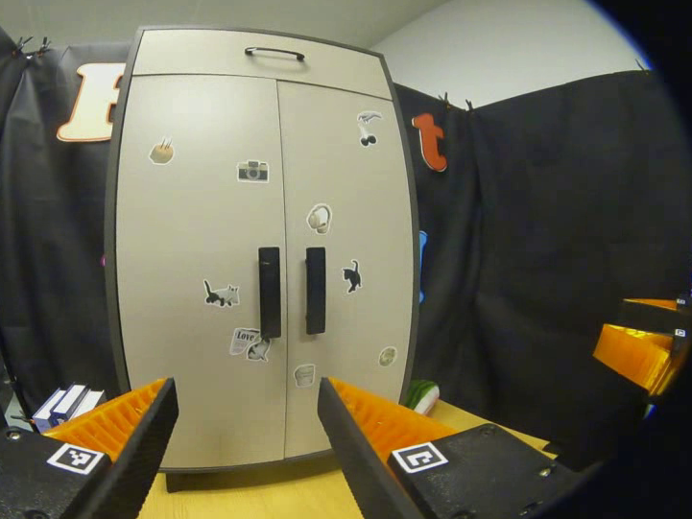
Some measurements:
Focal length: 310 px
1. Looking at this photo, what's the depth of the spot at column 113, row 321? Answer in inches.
The spot at column 113, row 321 appears at a camera distance of 12.3 inches.
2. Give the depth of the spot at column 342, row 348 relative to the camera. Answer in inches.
Measured from the camera, the spot at column 342, row 348 is 18.3 inches away.
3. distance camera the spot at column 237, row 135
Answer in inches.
The camera is separated from the spot at column 237, row 135 by 15.3 inches.
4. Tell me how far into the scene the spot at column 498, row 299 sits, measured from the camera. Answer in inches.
The camera's distance to the spot at column 498, row 299 comes out to 43.3 inches.
